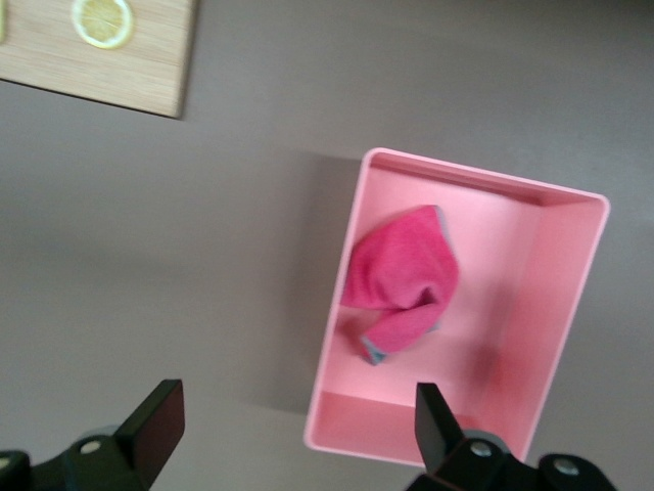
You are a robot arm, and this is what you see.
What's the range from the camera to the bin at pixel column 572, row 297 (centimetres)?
I'd estimate 40.4 centimetres.
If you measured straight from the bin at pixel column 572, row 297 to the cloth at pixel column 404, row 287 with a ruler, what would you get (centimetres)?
Close to 17.1 centimetres.
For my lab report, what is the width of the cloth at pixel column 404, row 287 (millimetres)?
About 145 millimetres across.
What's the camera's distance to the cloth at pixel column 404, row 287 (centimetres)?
Roughly 44.1 centimetres.
